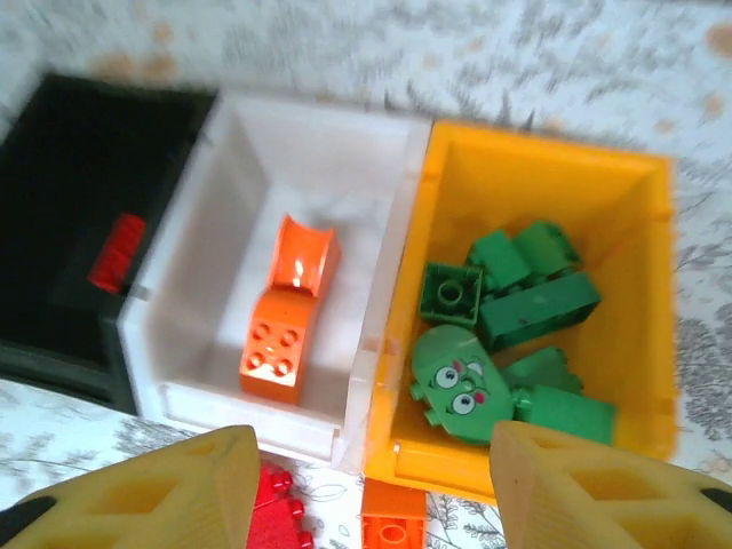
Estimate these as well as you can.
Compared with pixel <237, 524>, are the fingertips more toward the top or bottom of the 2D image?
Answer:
The fingertips are nearer the top of the 2D image than pixel <237, 524>.
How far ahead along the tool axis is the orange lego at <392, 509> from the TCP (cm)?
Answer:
Still 7.6 cm.
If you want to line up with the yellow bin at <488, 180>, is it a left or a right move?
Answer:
Confirmed: right.
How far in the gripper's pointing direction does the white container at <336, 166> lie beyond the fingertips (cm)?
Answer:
Roughly 21.0 cm ahead of the tips.
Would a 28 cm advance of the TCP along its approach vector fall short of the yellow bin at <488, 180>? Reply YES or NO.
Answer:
NO
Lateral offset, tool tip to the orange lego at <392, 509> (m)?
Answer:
0.011 m to the right, more or less.
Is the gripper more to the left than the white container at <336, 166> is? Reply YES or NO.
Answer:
NO
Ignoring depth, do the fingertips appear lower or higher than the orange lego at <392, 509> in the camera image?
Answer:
The fingertips are higher in the camera image.
